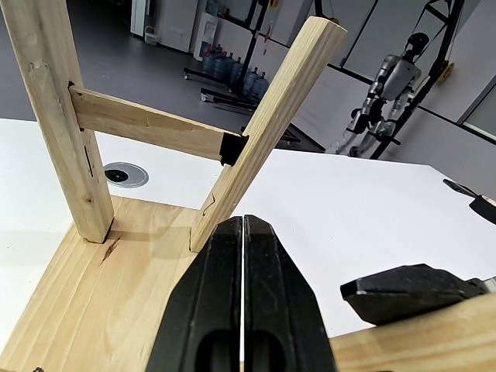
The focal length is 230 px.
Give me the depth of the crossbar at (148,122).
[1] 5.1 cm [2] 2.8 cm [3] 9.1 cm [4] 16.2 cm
[4]
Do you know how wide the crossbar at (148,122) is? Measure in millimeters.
25 mm
